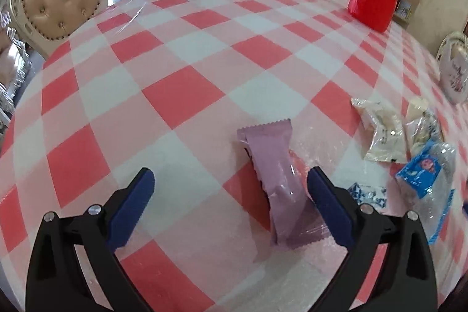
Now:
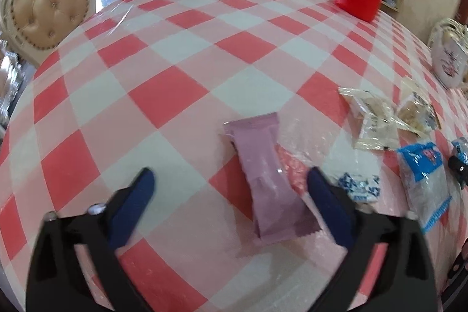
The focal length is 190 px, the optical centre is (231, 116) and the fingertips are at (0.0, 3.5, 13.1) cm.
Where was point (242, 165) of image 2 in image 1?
[256, 172]
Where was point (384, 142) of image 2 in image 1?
[392, 154]
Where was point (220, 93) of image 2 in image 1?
[235, 96]
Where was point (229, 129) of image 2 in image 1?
[242, 135]
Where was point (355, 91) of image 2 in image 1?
[366, 103]
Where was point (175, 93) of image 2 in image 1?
[190, 94]
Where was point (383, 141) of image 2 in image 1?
[391, 153]
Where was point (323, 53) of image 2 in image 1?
[336, 62]
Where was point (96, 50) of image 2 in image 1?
[109, 44]
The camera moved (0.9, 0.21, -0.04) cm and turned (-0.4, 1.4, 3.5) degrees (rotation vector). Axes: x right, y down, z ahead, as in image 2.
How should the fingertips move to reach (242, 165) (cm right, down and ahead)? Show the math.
In image 1: (256, 172)
Lens distortion: too large to triangulate
Depth by eye ≈ 11.4 cm
Right of the camera = (x − centre x) × depth ÷ focal length = (242 − 231) × 11.4 ÷ 190 = 0.7 cm
Down from the camera = (y − centre y) × depth ÷ focal length = (165 − 116) × 11.4 ÷ 190 = 2.9 cm
Offset = (right, down, depth) − fingertips = (0.7, 2.9, 11.4) − (0.0, 3.5, 13.1) = (0.7, -0.6, -1.7) cm
Is that point where the fingertips would close? yes
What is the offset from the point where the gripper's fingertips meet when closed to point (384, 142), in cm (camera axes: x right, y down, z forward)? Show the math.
In image 1: (392, 154)
Lens distortion: too large to triangulate
Depth by eye ≈ 13.6 cm
Right of the camera ≈ 14.6 cm
Down from the camera ≈ 2.4 cm
Offset = (right, down, depth) − fingertips = (14.6, 2.4, 13.6) − (0.0, 3.5, 13.1) = (14.6, -1.1, 0.5) cm
Is that point where the fingertips would close? no
